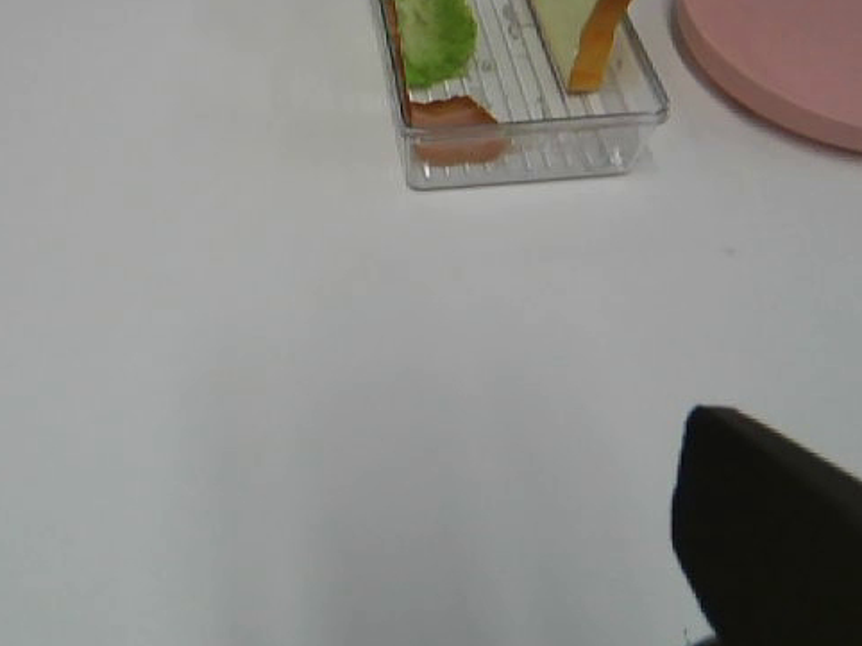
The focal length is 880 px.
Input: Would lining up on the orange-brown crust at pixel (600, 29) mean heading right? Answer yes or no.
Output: yes
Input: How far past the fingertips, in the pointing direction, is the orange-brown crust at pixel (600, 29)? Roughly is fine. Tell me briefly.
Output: The orange-brown crust at pixel (600, 29): 15 inches.
